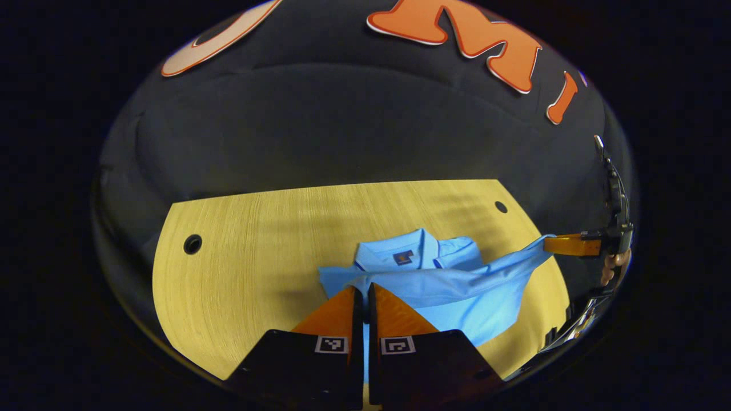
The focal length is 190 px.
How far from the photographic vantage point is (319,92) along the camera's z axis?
0.21m

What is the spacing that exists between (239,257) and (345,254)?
0.678ft

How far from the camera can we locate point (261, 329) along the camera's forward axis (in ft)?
0.63

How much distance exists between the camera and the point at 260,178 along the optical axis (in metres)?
0.34

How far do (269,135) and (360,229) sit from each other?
10.45 inches

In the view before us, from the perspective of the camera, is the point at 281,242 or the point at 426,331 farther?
the point at 281,242

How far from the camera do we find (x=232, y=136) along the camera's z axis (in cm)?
23.2

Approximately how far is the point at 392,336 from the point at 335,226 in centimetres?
30.0

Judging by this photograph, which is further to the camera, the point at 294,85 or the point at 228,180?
the point at 228,180

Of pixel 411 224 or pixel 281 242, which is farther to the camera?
pixel 411 224

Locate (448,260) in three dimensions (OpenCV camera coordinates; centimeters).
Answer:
(16.3, 11.3, 32.0)

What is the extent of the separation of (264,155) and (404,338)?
35.9 cm

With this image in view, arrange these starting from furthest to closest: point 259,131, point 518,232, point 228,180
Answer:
point 518,232 → point 228,180 → point 259,131

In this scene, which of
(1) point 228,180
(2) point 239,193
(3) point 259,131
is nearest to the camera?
(3) point 259,131

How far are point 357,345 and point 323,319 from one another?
0.03 metres

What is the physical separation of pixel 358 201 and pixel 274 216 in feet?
0.62

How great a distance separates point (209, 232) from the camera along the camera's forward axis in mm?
294

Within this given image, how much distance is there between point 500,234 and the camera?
397mm

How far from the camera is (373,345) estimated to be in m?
0.06

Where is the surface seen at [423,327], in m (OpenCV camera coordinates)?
(0.032, 0.073, 0.077)

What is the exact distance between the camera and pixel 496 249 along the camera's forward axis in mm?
361

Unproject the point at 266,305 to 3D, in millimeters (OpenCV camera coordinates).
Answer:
(-159, 176, 228)

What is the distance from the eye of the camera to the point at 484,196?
0.50m
